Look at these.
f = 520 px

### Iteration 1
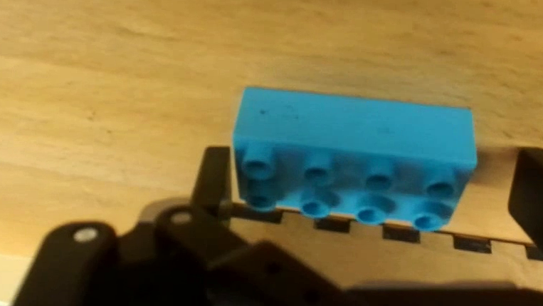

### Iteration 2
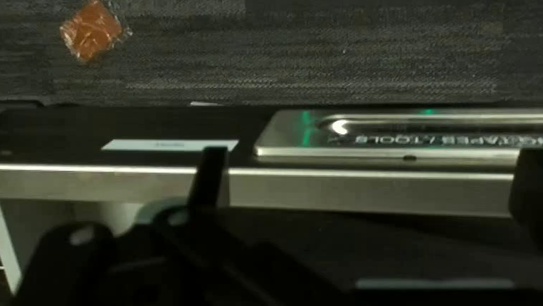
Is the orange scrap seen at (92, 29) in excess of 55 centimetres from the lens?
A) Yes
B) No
A
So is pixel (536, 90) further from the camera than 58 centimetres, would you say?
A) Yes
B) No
A
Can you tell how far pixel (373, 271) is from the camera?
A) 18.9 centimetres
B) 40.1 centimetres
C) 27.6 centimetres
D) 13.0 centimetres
C
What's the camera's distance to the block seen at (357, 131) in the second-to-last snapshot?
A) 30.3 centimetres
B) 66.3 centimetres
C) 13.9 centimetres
C
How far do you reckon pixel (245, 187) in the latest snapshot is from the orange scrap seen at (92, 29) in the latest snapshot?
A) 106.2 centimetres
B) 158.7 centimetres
A
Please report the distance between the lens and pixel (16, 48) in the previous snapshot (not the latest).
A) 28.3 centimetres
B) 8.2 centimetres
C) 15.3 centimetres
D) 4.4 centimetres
C
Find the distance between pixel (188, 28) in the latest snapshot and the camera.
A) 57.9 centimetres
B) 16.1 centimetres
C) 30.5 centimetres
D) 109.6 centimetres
D
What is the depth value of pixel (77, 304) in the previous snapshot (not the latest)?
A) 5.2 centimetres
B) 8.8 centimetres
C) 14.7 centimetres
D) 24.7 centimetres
B
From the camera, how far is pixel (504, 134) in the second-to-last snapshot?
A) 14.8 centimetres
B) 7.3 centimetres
A
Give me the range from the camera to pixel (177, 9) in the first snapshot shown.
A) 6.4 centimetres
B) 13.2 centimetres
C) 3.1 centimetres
B
